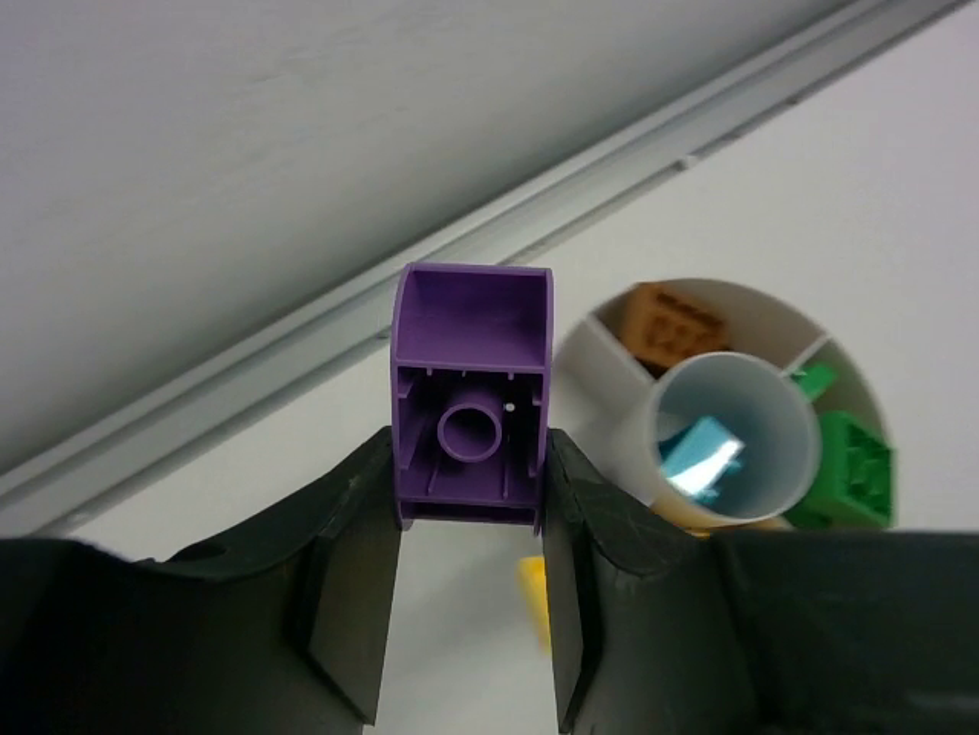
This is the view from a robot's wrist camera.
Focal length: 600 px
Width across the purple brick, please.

3.3 cm

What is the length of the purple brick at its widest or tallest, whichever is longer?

5.7 cm

